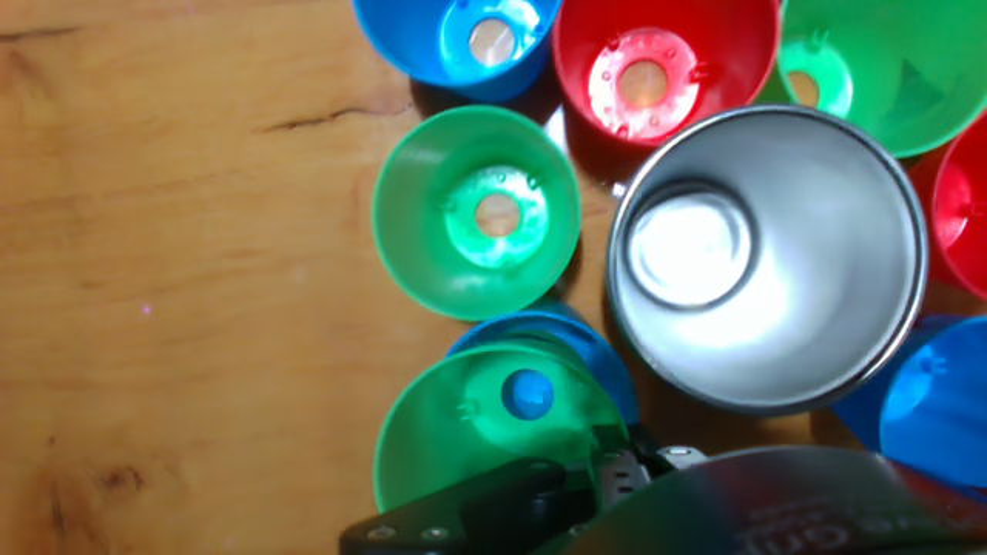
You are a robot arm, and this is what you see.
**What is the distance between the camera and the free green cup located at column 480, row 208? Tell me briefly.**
Close to 343 millimeters.

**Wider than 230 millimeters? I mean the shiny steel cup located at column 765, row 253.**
no

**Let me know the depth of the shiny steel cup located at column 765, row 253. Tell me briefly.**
About 325 millimeters from the camera.

